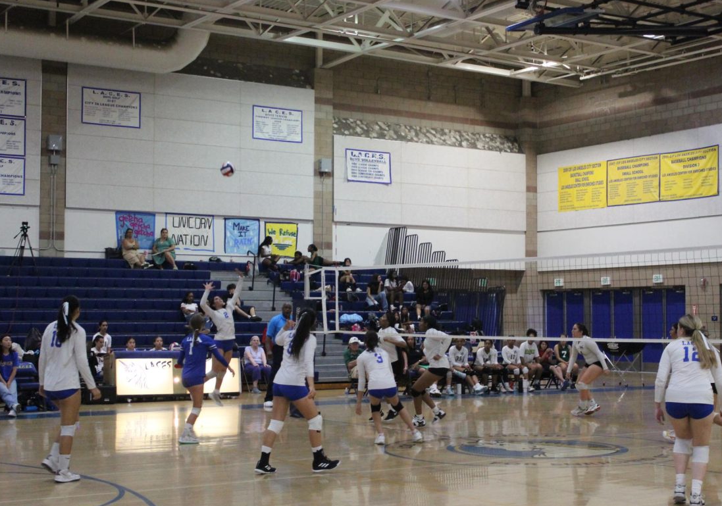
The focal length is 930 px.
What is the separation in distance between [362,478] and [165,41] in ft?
56.0

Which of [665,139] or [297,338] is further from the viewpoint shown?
[665,139]

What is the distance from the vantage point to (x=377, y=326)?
19.0 m

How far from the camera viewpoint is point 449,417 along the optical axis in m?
15.1

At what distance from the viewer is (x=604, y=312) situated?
28493mm

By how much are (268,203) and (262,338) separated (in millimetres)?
5868

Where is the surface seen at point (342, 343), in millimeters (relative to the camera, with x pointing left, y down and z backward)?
(460, 2270, -23247)

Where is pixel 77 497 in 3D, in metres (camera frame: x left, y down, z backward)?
(2.52, 2.17, -8.29)

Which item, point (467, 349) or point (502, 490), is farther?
point (467, 349)

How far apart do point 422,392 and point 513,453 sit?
9.44 feet

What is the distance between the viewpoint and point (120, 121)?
24.5 meters

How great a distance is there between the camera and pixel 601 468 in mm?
9816

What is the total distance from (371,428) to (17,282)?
37.5ft

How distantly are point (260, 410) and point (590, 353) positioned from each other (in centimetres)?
581

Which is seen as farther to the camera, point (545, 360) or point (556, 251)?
point (556, 251)

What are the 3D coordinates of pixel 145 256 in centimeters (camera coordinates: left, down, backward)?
(560, 10, -2416)

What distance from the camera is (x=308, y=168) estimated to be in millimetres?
27021

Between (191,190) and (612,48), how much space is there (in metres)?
12.2

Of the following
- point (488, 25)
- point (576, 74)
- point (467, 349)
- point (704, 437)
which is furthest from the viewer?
point (576, 74)

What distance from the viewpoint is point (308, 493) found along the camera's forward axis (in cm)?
843

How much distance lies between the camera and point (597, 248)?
2896 centimetres

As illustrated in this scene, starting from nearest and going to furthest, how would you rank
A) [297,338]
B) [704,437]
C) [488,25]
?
[704,437] → [297,338] → [488,25]

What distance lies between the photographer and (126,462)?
10405 mm
